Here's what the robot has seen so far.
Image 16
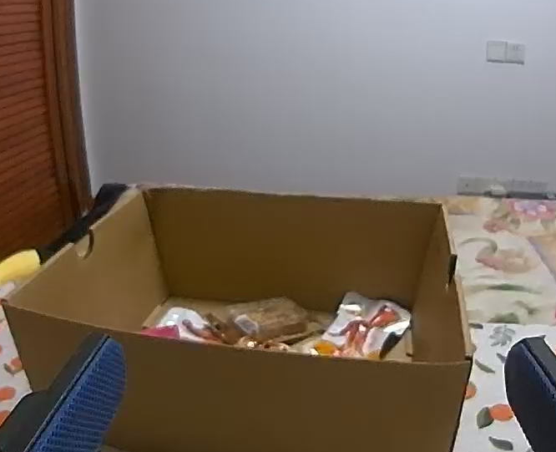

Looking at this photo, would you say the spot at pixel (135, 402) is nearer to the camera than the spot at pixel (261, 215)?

yes

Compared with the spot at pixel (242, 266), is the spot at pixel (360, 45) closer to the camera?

no

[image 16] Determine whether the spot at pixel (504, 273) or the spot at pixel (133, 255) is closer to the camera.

the spot at pixel (133, 255)

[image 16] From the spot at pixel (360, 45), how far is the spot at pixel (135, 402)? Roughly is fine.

78 inches

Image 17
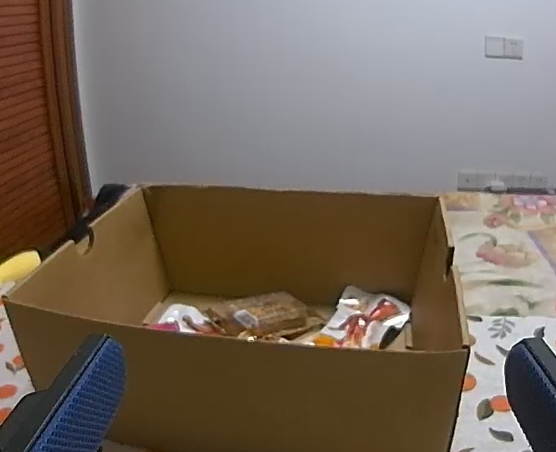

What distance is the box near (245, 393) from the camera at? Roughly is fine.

12 inches

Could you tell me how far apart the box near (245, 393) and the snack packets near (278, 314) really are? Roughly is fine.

7 inches

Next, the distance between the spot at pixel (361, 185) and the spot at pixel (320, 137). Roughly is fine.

11 inches

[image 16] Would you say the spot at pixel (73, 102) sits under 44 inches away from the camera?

no

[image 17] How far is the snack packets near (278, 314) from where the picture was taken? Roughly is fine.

18 inches

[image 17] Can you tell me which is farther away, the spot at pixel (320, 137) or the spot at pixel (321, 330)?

the spot at pixel (320, 137)

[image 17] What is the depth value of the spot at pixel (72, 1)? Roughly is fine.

86 inches

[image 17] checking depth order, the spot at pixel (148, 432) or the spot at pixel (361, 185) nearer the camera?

the spot at pixel (148, 432)

